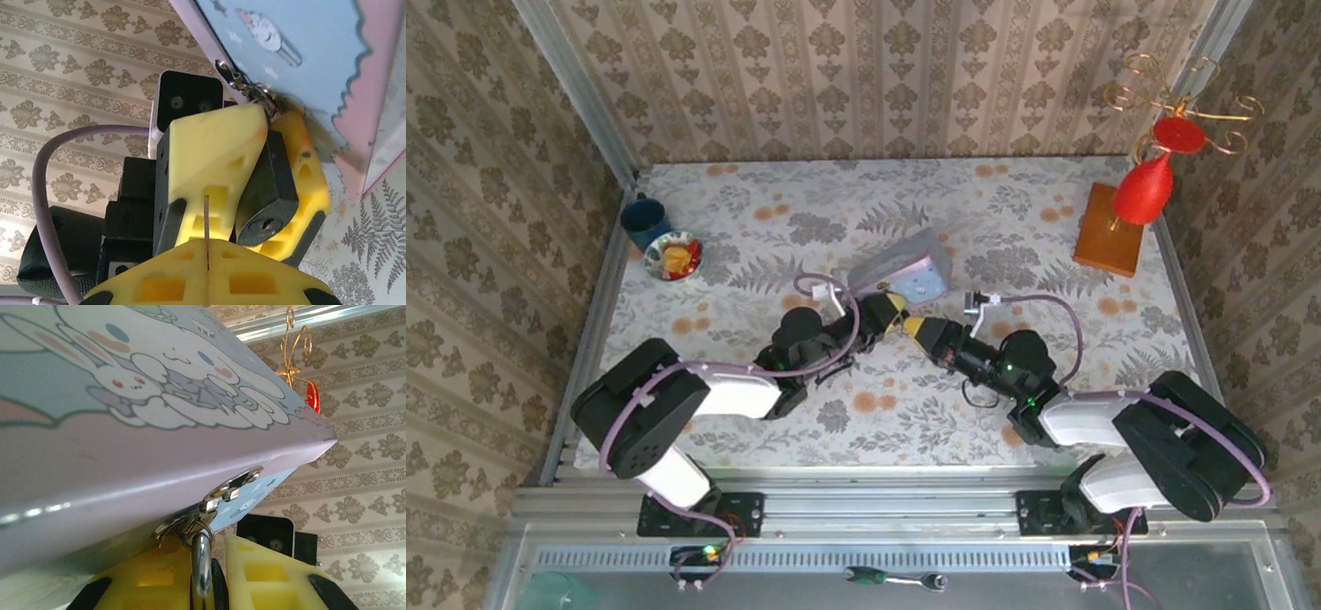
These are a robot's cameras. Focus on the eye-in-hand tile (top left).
Next, the distance between the key seen at 207,213 and the padlock seen at 269,190. -> 2.1 centimetres
Between the padlock seen at 269,190 and the spot at pixel 371,280, which is nearer the lens? -> the padlock seen at 269,190
distance from camera to the key seen at 207,213? -> 9.9 centimetres
As seen in the photo, which lies farther from the camera: the spot at pixel 339,209 or the spot at pixel 204,145? -> the spot at pixel 339,209
Give the depth of the keyhole seen at 265,225 relative to the camera. -> 10.1 centimetres
